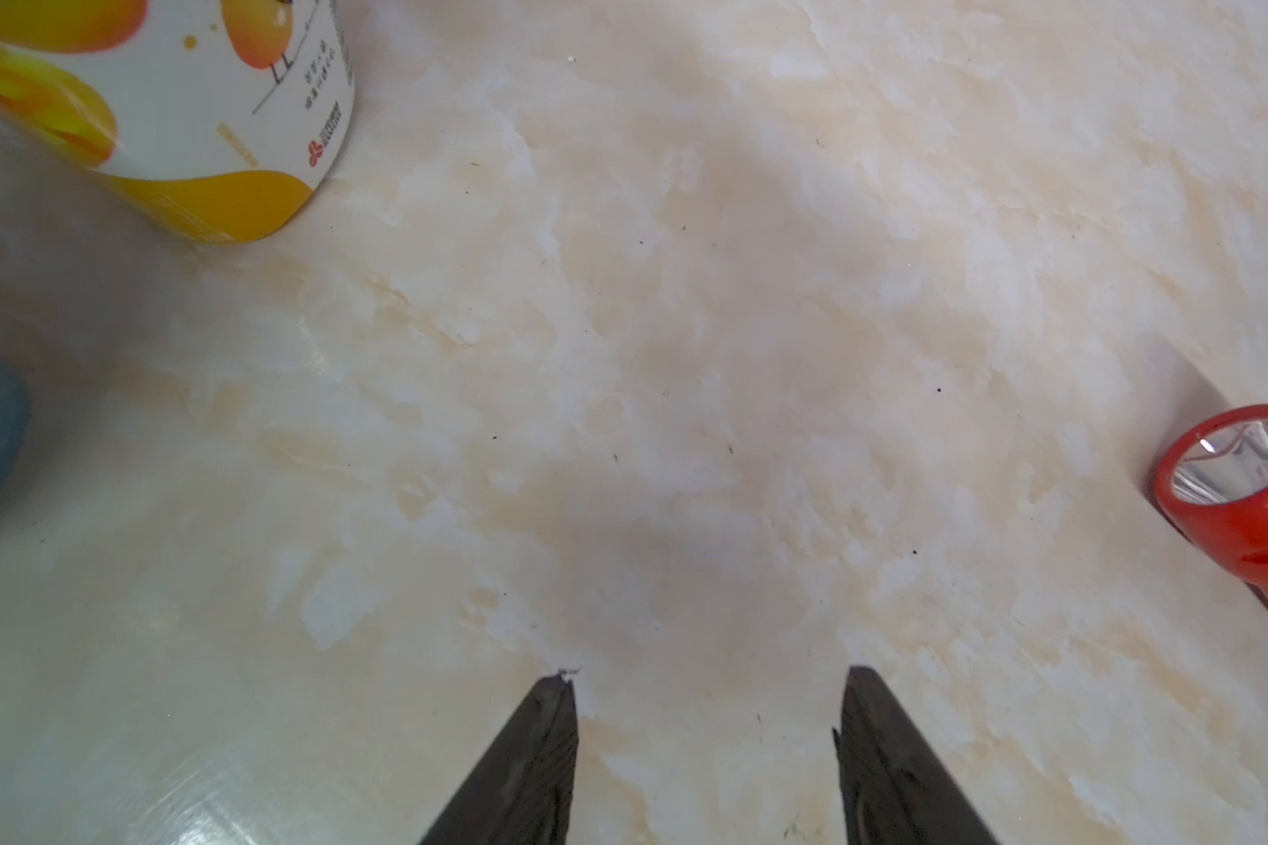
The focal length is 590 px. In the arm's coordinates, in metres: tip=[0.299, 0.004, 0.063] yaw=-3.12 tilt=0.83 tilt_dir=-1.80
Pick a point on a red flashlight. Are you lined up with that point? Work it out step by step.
Red flashlight: pixel (1259, 482)
Spot straight below the gripper: (639, 672)
Error right in the image: about 0.173 m
Error up in the image: about 0.044 m
Image right, in the arm's axes = (cos(yaw), sin(yaw)) = (cos(-3.12), sin(-3.12)) = (-1.000, -0.022)
Image up, in the arm's axes = (-sin(yaw), cos(yaw)) = (0.022, -1.000)
Move = error right * image right + error up * image up = 0.173 * (-1.000, -0.022) + 0.044 * (0.022, -1.000) = (-0.172, -0.048) m
Target = tip + move = (0.299, 0.004) + (-0.172, -0.048) = (0.127, -0.044) m
Distance to move = sqrt((-0.172)^2 + (-0.048)^2) = 0.179 m
Lined up (within 0.02 m)? 0.179 >= 0.02, so no
